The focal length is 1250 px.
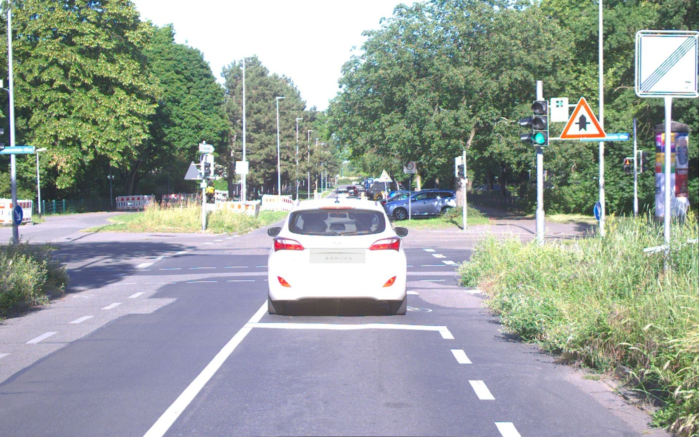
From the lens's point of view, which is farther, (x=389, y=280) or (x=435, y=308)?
(x=435, y=308)

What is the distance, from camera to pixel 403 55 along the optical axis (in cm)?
5587

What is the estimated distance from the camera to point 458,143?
56951 millimetres

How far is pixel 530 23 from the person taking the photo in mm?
56323

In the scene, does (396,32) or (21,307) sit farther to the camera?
(396,32)

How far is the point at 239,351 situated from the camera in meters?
12.3

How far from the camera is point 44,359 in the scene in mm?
12046

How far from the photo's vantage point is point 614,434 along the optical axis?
8314 millimetres

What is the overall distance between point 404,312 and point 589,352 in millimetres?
4755

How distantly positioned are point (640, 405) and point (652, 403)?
0.39 ft

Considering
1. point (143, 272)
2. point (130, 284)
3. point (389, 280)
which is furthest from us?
point (143, 272)

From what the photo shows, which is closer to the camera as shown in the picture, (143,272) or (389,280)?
(389,280)

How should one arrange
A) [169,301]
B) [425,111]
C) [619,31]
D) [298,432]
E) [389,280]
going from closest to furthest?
[298,432] < [389,280] < [169,301] < [425,111] < [619,31]

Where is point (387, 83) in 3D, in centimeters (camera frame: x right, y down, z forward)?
(190, -604, 5813)

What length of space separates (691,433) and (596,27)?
55375 mm

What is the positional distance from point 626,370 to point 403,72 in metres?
45.5

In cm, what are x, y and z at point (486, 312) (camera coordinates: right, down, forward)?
(187, 131, 1670)

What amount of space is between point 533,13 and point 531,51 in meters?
12.7

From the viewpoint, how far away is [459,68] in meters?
54.8

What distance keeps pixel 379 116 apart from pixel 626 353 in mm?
49554

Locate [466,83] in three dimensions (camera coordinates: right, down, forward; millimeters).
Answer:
(5227, -5704, 54805)

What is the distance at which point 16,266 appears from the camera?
1743 centimetres

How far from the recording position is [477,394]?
32.7ft
